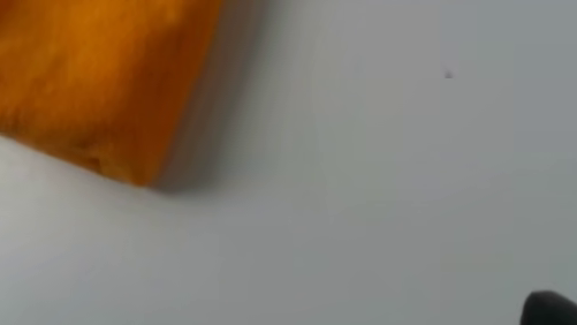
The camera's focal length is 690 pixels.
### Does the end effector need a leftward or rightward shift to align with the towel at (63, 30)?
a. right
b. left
b

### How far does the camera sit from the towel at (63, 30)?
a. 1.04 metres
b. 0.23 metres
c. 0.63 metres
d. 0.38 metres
d

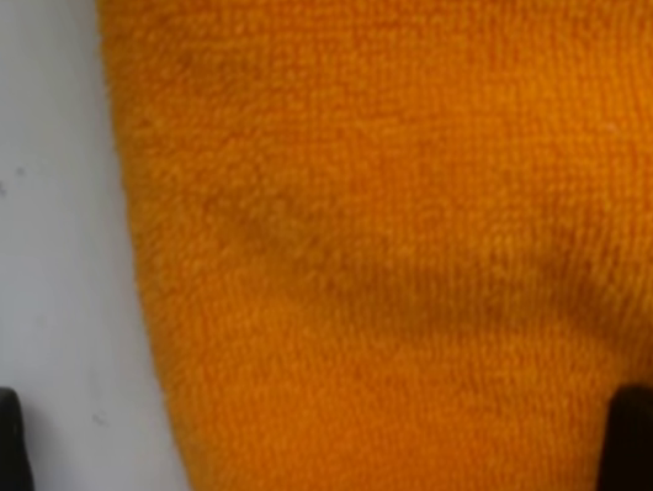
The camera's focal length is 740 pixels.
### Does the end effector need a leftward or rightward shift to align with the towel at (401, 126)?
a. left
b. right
b

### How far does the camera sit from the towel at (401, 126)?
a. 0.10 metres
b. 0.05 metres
a

